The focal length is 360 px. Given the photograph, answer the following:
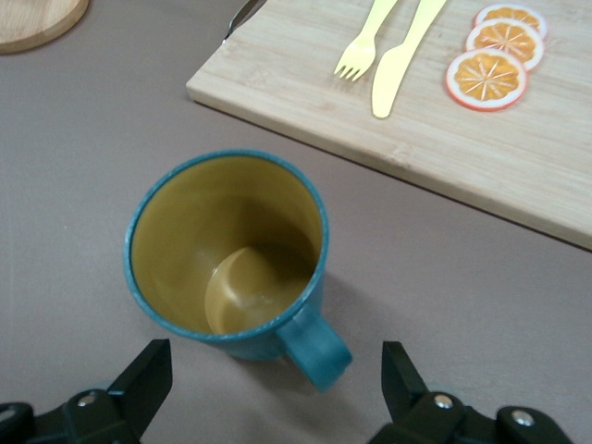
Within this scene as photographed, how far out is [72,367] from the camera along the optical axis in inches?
8.49

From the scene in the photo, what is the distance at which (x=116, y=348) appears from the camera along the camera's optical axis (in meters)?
0.219

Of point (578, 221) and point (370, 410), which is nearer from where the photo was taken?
point (370, 410)

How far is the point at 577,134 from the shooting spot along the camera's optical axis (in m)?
0.248

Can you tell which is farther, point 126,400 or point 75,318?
point 75,318

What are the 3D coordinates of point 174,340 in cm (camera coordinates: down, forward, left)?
(7.0, 21.9, 7.6)

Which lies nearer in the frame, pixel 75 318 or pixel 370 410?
pixel 370 410

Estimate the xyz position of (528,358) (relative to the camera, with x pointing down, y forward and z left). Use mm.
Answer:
(74, 200, -129)

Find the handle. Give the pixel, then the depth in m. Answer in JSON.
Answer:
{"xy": [314, 347], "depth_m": 0.132}

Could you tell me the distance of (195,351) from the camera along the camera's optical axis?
0.215 meters

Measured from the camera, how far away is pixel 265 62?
303mm

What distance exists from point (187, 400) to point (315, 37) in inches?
11.69

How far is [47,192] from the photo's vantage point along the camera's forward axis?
27.8cm

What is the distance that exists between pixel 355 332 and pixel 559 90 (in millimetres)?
237

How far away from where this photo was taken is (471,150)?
0.248m

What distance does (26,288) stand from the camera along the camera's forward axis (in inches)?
9.52

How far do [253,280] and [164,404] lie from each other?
8.7cm
